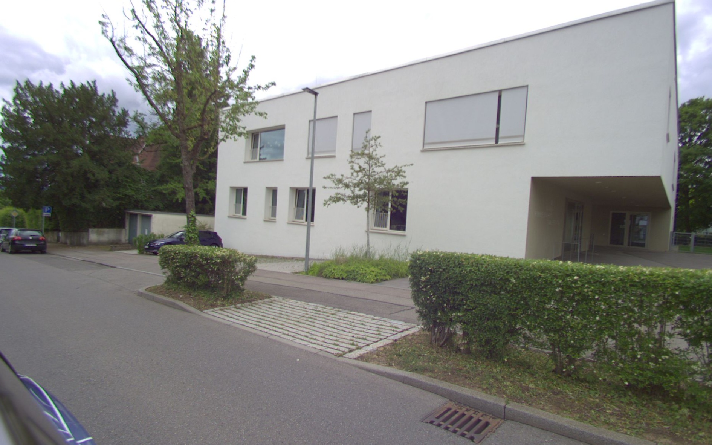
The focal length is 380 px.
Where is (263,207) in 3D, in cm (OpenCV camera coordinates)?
(-537, -82, 2177)

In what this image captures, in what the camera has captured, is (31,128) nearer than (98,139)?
Yes

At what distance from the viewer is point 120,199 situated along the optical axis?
93.0 ft

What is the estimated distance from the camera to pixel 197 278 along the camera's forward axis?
807cm

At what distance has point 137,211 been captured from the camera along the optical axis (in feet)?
89.0

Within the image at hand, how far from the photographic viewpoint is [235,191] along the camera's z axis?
24520 millimetres

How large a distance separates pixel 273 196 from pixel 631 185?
1713 cm

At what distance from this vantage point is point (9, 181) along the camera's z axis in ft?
84.7

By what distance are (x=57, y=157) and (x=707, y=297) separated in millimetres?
32750

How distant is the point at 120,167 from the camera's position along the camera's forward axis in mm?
29984

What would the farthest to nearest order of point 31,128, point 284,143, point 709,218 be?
point 709,218 → point 31,128 → point 284,143

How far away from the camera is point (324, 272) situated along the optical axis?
38.2ft

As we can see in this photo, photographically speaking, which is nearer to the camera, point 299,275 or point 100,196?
point 299,275

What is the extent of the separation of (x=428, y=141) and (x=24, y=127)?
3020cm

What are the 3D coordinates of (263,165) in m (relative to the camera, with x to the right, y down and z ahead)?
(-5.35, -3.23, 21.77)

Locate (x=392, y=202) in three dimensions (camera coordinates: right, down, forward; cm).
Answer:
(132, -70, 1357)

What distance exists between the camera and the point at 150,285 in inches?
393

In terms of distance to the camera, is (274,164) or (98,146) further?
(98,146)

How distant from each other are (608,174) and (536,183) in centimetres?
218

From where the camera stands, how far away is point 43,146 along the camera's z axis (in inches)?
1109

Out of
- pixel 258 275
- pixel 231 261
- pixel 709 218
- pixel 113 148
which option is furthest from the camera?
pixel 709 218

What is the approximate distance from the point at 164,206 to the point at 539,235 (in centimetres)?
2931

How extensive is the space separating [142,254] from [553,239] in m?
21.3
